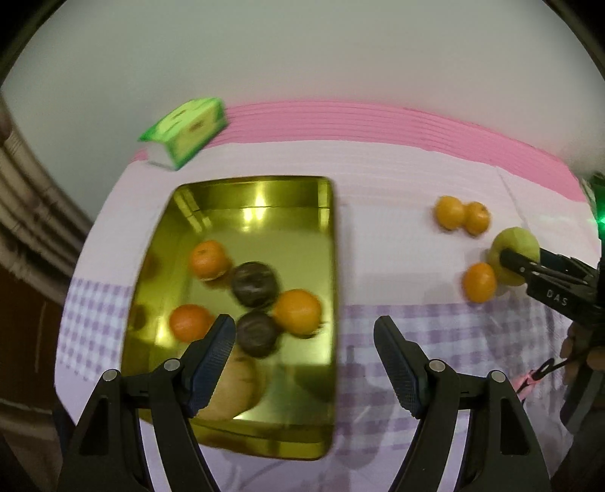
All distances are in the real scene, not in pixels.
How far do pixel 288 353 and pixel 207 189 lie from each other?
0.18 m

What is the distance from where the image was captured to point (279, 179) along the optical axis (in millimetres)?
214

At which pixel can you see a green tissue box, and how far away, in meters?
(185, 131), 0.280 meters

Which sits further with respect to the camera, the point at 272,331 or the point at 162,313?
the point at 162,313

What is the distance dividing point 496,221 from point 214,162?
1.346 feet

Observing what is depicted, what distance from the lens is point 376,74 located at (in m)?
0.31

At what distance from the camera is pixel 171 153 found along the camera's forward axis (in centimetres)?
27.9

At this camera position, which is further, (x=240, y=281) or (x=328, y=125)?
(x=328, y=125)

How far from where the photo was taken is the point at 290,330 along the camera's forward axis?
170mm

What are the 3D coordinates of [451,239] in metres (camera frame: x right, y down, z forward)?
(0.168, -0.018, 0.225)

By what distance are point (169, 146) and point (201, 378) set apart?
323 millimetres

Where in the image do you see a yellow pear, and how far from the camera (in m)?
(236, 390), 0.134 m

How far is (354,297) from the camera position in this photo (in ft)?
0.66

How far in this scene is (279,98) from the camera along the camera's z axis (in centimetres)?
37.6

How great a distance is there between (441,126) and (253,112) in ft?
1.18

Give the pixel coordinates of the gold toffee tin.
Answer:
[329, 242]

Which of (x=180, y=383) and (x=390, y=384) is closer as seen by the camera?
(x=180, y=383)

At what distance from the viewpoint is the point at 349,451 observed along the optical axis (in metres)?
0.14

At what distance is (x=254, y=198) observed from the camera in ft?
0.79

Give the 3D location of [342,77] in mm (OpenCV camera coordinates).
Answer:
(71, -325, 329)
